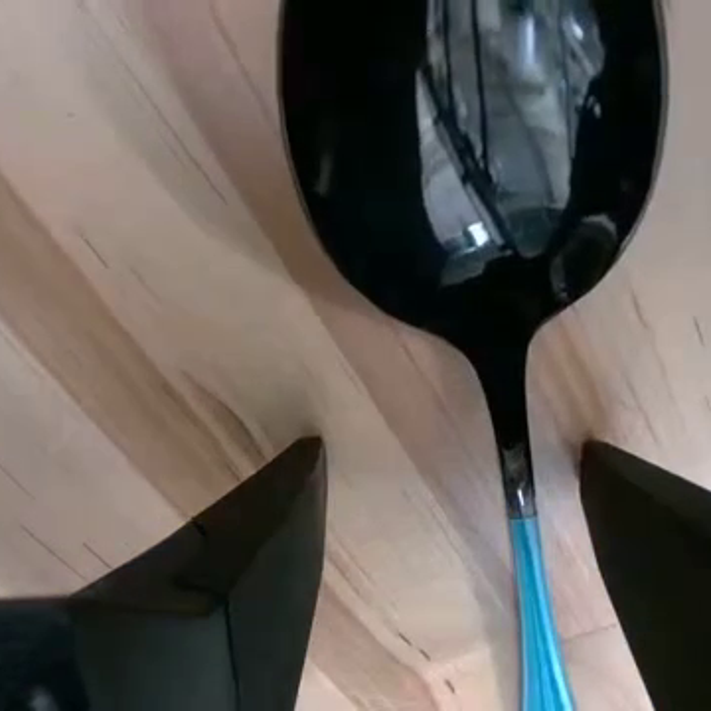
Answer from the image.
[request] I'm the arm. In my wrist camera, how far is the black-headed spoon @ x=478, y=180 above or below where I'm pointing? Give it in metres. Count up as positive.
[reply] 0.048
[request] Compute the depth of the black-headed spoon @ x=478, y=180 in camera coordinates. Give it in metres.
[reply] 0.076
